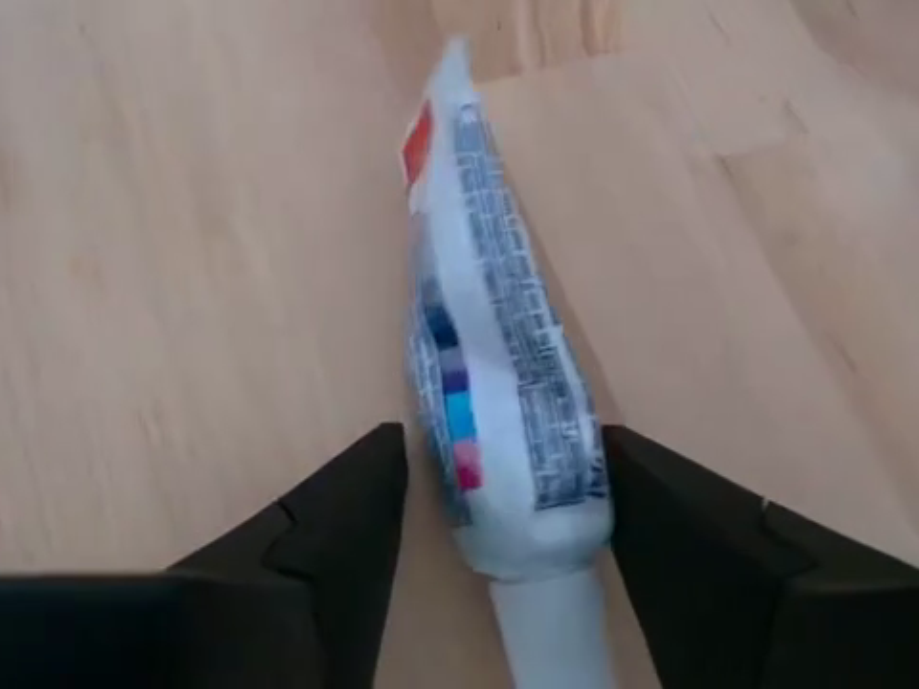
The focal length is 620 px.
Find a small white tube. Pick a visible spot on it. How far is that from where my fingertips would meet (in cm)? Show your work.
Where the fingertips would meet: pixel (505, 459), depth ≈ 11.0 cm
Small white tube: pixel (491, 326), depth ≈ 8.9 cm
Ahead = object depth − fingertip depth = 8.9 − 11.0 = -2.1 cm
Right of the fingertips ≈ -0.4 cm
Down from the fingertips ≈ -2.3 cm
Total distance = √(ahead² + right² + down²) = √((-2.1)² + (-0.4)² + (-2.3)²) = 3.1 cm
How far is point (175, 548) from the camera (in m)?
0.102
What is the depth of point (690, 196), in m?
0.135
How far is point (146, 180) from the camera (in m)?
0.121
